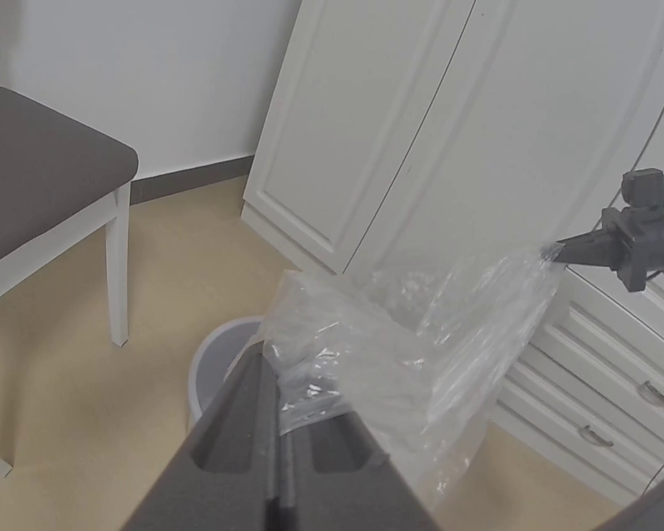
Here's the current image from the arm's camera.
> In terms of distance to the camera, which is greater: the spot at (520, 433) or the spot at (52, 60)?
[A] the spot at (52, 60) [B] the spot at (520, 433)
[B] the spot at (520, 433)
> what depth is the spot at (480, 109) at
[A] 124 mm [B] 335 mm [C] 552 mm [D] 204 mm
[C] 552 mm
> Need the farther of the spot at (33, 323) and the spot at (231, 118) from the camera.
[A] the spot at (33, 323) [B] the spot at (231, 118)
[B] the spot at (231, 118)
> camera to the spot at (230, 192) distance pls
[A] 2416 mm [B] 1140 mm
[B] 1140 mm
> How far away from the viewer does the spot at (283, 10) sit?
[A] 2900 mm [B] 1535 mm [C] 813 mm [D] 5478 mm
[C] 813 mm
